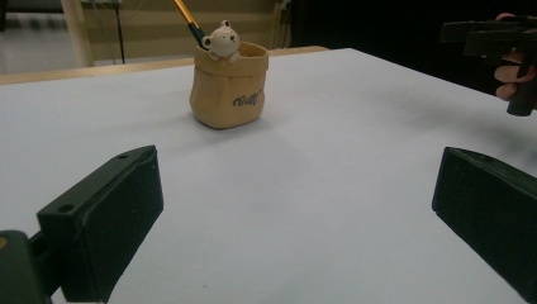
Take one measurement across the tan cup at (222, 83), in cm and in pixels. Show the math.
True span ≈ 7.2 cm
Edge pixels: (194, 81), (262, 88)
Span in the image = √((262 − 194)² + (88 − 81)²) = 68 px
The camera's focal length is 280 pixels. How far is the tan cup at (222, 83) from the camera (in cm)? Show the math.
Depth = focal length × true span / span in the image = 280 × 7.2 / 68 = 29.6 cm
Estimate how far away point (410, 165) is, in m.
0.290
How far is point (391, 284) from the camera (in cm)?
17.2
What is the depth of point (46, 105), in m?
0.296
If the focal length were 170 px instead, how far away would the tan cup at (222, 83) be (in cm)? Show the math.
Depth = focal length × true span / span in the image = 170 × 7.2 / 68 = 18.0 cm
